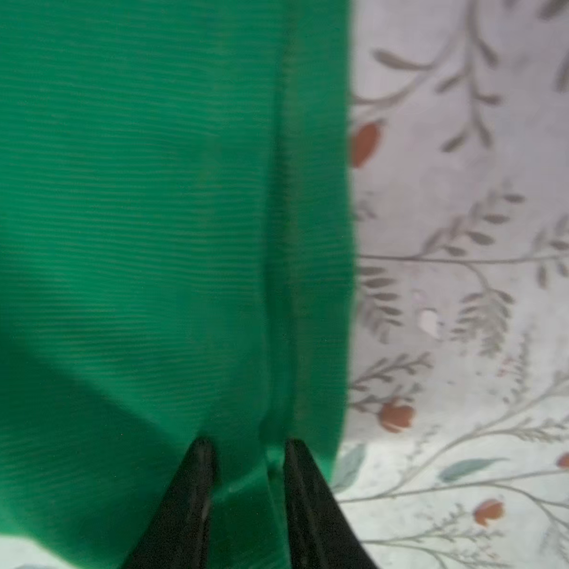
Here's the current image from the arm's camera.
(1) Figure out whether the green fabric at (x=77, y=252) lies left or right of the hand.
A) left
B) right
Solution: A
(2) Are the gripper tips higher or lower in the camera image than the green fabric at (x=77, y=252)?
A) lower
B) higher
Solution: A
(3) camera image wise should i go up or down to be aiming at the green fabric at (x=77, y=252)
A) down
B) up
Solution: B
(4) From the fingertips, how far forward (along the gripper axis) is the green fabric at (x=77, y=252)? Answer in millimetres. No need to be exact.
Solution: 13 mm
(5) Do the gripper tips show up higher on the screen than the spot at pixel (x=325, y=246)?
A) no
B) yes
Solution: A
